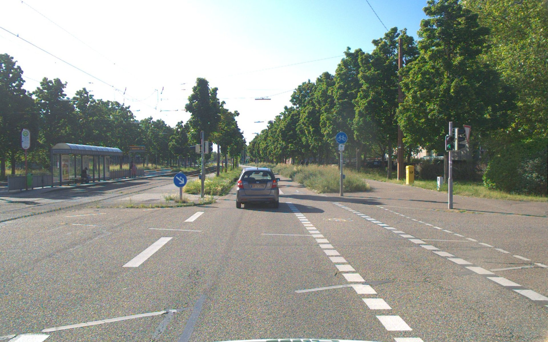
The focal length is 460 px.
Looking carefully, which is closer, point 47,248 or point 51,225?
point 47,248

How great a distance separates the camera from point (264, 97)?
46.7 m

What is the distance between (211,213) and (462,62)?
57.6 feet

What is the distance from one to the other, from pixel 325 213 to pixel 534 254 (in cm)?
791

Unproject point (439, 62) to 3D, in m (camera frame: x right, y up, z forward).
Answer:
(9.17, 5.74, 26.32)

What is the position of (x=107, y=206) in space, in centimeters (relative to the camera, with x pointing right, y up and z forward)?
(-672, -143, 1811)

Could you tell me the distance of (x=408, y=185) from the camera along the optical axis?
29400 mm

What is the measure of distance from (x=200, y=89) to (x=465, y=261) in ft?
75.7

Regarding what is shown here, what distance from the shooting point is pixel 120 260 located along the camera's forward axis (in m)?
7.89

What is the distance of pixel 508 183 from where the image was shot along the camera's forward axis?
24954mm

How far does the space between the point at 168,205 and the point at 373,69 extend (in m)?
25.9

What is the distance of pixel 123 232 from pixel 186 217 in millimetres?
3432

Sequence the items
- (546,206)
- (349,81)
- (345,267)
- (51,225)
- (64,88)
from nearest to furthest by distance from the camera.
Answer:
(345,267) < (51,225) < (546,206) < (349,81) < (64,88)

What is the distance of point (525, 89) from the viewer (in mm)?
26619

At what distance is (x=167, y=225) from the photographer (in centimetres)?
1252

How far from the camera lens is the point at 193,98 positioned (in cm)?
2898

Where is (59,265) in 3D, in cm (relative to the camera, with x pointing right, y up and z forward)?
(-355, -150, 748)

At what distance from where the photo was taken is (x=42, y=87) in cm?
6325

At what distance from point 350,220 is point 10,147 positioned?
161ft

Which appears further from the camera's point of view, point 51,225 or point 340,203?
point 340,203

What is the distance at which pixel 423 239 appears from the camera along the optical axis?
1022 cm

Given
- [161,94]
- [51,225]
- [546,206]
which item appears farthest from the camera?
[161,94]

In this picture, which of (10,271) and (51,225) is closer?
(10,271)
